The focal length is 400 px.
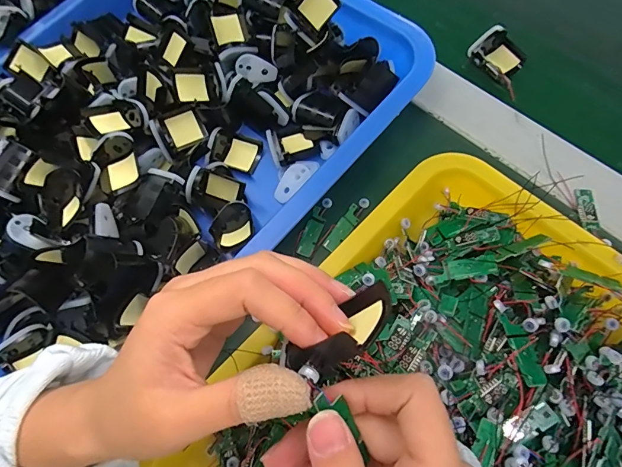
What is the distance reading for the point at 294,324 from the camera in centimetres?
14.8

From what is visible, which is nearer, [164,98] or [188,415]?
[188,415]

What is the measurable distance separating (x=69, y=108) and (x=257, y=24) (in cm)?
17.7

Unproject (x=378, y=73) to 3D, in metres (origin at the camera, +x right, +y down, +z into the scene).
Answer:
(0.056, -0.133, 0.332)

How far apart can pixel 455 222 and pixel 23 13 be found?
44.7cm

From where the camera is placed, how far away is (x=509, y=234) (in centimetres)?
28.2

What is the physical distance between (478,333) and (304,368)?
0.145 m

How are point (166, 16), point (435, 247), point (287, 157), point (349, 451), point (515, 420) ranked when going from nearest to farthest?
point (349, 451), point (515, 420), point (435, 247), point (287, 157), point (166, 16)

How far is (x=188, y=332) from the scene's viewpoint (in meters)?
0.153

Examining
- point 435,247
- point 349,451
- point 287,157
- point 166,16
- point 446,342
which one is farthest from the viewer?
point 166,16

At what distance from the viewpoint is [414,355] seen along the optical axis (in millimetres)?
239

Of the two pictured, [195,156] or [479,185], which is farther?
[195,156]

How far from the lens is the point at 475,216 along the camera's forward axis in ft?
0.966

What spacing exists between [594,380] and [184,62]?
38.2 cm

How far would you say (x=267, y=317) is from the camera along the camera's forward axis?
0.148 meters

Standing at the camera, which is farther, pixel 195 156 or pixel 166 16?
pixel 166 16

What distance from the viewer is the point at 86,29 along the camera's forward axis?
40.7 cm

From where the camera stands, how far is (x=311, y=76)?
340 millimetres

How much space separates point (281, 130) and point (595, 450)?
0.304m

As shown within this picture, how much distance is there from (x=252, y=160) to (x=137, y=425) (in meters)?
0.246

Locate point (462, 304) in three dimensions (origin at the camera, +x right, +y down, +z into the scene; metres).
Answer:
(0.097, 0.046, 0.255)

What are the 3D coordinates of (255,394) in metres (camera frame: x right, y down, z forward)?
(-0.020, 0.059, 0.146)

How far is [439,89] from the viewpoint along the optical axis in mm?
364
